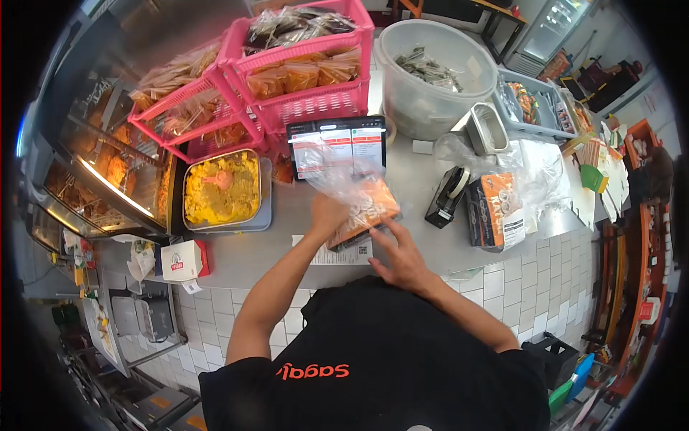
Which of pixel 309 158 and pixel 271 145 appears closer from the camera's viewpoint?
pixel 309 158

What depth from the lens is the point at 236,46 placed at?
0.332 metres

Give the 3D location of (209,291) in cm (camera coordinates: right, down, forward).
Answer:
(-111.2, 64.0, 140.8)

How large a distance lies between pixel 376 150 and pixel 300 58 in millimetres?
316

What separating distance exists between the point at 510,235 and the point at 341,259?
1.433 feet

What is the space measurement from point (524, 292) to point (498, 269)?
15.81 inches

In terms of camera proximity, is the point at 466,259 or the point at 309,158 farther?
the point at 466,259

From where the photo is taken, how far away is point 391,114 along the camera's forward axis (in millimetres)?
584

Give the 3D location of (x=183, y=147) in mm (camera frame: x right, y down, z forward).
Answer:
(-603, -229, 611)

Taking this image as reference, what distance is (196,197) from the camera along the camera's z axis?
1.799 ft

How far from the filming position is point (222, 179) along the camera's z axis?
1.830 ft

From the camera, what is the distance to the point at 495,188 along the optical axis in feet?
1.494

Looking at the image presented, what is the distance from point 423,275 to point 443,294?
57 mm

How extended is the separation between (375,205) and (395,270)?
14.3 cm

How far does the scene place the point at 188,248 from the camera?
53.0 cm

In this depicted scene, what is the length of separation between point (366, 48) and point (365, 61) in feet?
0.132

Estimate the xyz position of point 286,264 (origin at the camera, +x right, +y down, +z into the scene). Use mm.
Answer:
(-115, 97, 381)

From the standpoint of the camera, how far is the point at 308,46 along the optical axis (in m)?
0.317

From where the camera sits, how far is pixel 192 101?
44.3cm

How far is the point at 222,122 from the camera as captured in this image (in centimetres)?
45.5
